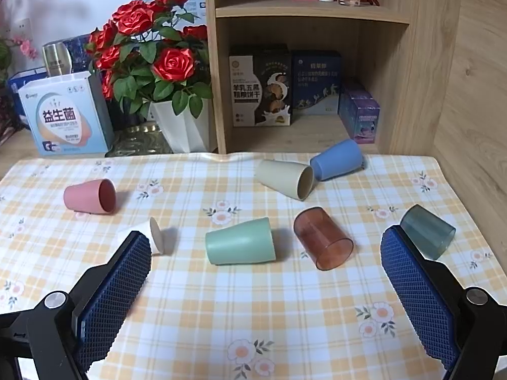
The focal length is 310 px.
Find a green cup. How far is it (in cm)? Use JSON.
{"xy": [246, 241], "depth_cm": 46.3}
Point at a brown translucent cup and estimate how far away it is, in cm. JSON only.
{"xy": [325, 241], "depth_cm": 45.3}
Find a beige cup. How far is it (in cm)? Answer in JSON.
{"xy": [294, 179], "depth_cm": 59.4}
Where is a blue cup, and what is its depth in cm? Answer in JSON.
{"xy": [344, 157], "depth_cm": 66.5}
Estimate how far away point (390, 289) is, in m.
0.435
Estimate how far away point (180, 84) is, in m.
0.623
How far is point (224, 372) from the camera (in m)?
0.332
